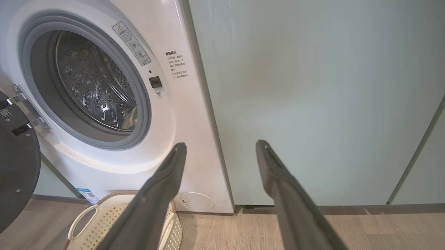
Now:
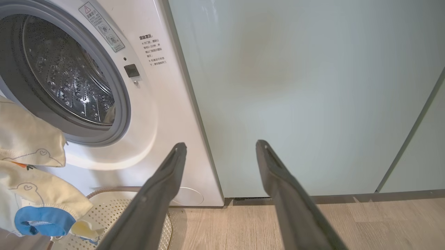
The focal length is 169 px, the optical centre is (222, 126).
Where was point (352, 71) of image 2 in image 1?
[360, 85]
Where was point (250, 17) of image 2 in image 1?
[266, 37]
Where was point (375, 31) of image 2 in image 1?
[382, 48]
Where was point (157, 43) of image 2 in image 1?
[181, 59]
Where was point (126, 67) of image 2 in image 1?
[150, 79]
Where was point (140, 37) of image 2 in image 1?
[166, 53]
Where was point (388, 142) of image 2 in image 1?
[398, 153]
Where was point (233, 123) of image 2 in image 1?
[246, 132]
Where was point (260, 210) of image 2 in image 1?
[270, 219]
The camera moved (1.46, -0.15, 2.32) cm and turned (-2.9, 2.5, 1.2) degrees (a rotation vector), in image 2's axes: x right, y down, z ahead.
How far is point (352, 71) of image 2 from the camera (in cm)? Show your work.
Match in image 1: (360, 85)
Lens distortion: small
With the camera's turn undone = (360, 85) rotated by (2.9, -2.5, -1.2) degrees = (349, 75)
Disparity in y = 75 - 71 = 4 px, too small to triangulate
Estimated depth ≈ 26.7 cm
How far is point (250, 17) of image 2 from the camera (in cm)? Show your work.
Match in image 1: (266, 37)
Lens distortion: small
With the camera's turn undone = (266, 37) rotated by (2.9, -2.5, -1.2) degrees = (257, 26)
Disparity in y = 26 - 17 = 9 px, too small to triangulate
Estimated depth ≈ 23.4 cm
